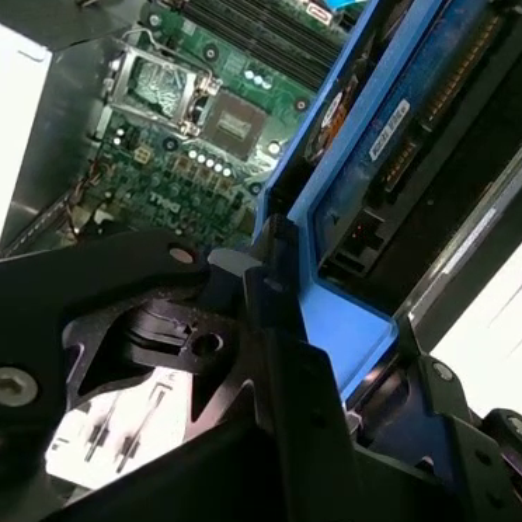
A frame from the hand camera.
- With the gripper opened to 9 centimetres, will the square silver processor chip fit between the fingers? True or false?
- true
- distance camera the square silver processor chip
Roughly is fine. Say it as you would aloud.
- forty-two centimetres
